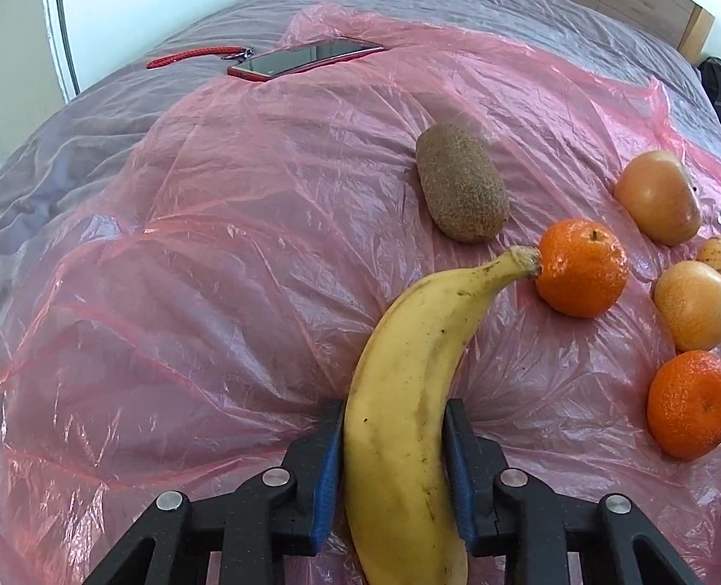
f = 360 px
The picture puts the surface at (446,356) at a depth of 10.4 centimeters.
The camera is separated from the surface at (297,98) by 20.2 centimeters.
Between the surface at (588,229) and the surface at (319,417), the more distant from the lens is the surface at (588,229).
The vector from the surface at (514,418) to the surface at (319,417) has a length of 6.6 centimeters.
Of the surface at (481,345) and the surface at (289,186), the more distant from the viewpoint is the surface at (289,186).
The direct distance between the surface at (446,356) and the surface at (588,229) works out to 8.7 centimeters.
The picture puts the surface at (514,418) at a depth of 10.9 centimeters.
